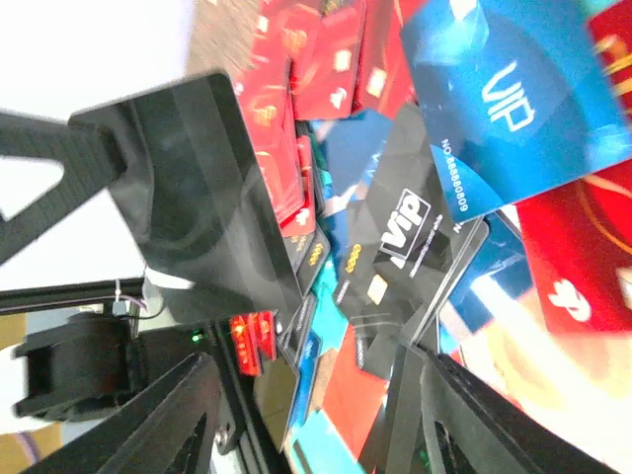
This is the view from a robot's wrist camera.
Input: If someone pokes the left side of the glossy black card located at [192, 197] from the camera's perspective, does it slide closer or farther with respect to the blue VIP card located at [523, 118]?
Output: Closer
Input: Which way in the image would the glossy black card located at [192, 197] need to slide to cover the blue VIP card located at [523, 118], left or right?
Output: Right
